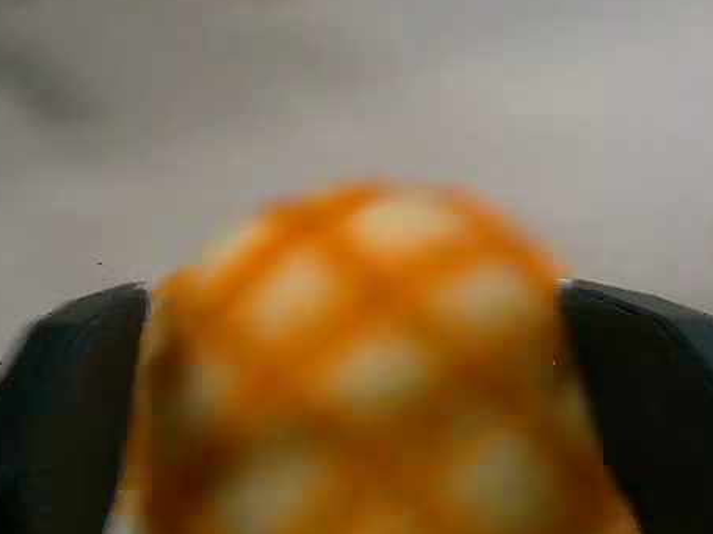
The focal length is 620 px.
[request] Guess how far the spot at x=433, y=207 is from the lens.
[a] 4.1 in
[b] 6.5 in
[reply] [a] 4.1 in
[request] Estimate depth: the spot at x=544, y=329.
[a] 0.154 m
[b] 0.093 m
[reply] [b] 0.093 m
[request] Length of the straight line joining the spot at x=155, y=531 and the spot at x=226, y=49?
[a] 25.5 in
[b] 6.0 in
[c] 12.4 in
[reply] [b] 6.0 in
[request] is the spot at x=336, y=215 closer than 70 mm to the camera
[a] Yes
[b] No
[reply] [b] No
